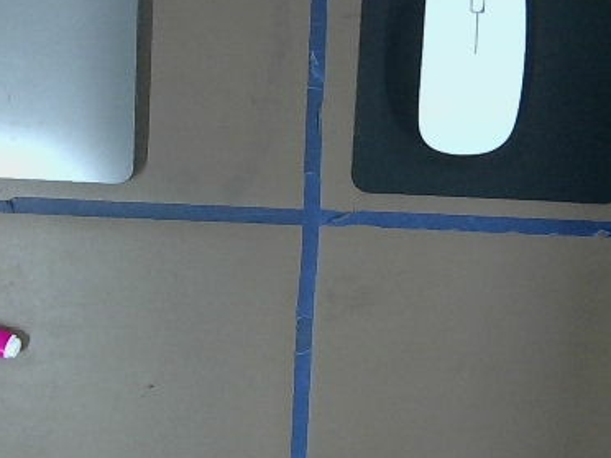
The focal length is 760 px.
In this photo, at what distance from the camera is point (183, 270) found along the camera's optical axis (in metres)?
0.464

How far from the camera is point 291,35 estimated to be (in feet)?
1.470

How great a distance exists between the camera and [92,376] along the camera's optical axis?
47.1cm

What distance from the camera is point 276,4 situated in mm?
445

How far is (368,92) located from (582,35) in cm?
13.0

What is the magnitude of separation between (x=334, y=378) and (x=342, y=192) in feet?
0.381

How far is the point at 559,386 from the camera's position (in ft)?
1.586

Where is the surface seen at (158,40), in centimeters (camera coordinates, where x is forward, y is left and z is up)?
(44.5, 8.6, 11.1)

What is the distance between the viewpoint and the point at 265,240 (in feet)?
1.521

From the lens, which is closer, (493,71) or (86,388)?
(493,71)

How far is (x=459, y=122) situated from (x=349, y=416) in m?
0.193

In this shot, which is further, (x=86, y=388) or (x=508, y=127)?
(x=86, y=388)

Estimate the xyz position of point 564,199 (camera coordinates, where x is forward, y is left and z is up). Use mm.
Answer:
(467, -157, 18)

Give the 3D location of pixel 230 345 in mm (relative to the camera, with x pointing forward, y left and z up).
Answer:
(471, 46, -72)

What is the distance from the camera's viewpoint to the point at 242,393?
1.561ft

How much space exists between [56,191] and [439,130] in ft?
0.751

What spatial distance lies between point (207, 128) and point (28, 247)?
130mm

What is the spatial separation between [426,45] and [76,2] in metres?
0.201

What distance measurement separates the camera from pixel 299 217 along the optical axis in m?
0.463

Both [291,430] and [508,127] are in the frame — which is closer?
[508,127]

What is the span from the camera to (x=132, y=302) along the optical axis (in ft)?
1.528
